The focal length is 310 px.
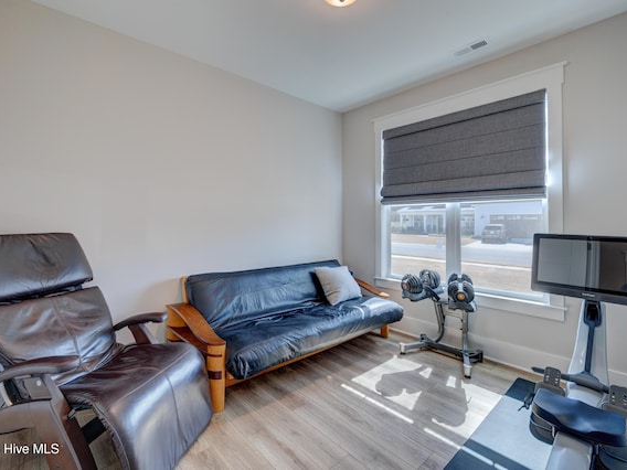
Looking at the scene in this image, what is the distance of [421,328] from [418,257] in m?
0.78

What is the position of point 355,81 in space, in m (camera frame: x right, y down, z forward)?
(0.44, -1.61, 3.19)

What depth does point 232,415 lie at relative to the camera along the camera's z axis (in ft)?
6.82

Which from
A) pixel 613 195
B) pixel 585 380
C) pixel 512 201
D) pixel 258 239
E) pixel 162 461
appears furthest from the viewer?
pixel 258 239

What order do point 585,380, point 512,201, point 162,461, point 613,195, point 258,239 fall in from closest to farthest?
1. point 162,461
2. point 585,380
3. point 613,195
4. point 512,201
5. point 258,239

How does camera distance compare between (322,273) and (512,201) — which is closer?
(512,201)

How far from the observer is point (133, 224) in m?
2.50

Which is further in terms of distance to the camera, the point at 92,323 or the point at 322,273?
the point at 322,273

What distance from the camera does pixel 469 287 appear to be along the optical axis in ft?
8.92

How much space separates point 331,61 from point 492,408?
3.08 metres

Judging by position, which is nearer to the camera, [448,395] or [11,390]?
[11,390]

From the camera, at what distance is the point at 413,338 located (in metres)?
3.39

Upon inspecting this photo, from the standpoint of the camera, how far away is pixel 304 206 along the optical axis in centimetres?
374

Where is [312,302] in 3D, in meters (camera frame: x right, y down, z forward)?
(-0.01, 0.74, 3.32)

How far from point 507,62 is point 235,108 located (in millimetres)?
2563

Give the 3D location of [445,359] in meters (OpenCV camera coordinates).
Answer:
(1.25, 1.18, 2.89)

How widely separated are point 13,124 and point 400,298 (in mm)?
3707

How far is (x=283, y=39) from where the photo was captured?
246 cm

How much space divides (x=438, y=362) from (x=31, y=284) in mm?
3144

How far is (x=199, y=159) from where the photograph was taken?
9.41ft

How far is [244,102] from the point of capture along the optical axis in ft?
10.4

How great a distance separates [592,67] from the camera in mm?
2328

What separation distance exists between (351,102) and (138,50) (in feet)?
7.51
